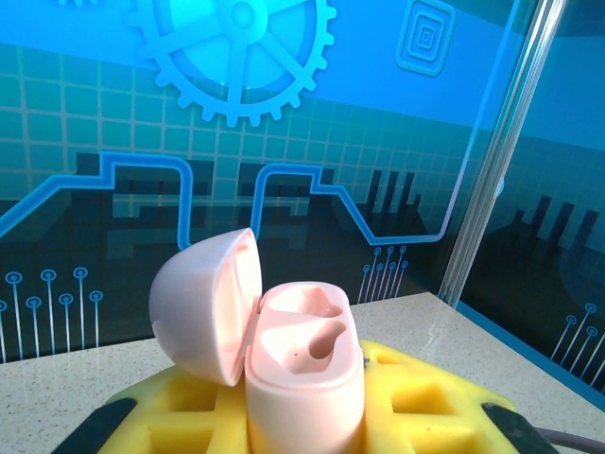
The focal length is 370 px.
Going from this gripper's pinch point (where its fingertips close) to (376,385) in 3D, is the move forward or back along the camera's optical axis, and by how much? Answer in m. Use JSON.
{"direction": "back", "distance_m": 0.023}

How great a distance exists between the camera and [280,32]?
51.8 cm

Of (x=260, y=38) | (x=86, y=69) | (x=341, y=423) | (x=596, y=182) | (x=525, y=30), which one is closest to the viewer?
(x=341, y=423)

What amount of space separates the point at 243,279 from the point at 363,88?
598 millimetres

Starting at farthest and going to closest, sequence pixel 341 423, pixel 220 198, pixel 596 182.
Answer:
pixel 596 182 → pixel 220 198 → pixel 341 423

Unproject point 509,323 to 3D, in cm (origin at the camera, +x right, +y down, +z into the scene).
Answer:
(46.4, 21.6, 81.6)

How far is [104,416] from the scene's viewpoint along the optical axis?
2.40 inches

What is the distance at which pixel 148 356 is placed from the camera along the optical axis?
0.55 metres

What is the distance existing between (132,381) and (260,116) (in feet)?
1.36

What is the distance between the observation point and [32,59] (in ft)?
1.32

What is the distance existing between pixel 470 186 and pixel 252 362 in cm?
88.0

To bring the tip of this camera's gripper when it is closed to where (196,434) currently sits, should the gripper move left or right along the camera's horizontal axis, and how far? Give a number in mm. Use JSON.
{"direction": "left", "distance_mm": 18}

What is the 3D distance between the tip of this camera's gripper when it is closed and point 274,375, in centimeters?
3.4

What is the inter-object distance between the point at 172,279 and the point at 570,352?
0.88m

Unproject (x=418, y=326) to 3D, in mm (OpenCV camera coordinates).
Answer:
(239, 207, 756)

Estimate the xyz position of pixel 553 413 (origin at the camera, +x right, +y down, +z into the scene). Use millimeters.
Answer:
(402, 300, 583)

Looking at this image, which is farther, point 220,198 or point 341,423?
point 220,198

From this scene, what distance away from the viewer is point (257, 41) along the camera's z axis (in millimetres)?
508

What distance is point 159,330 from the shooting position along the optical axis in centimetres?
6.4

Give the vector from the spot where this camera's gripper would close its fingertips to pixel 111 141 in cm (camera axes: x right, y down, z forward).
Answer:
(-24.6, -14.3, 37.4)

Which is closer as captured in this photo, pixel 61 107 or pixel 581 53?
pixel 61 107

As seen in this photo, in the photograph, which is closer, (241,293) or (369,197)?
(241,293)

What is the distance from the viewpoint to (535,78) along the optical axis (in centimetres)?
74.8

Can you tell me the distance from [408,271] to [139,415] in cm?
83.8

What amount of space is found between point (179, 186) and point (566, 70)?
0.76 metres

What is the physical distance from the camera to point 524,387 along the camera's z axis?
633 mm

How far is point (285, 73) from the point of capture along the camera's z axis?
0.54m
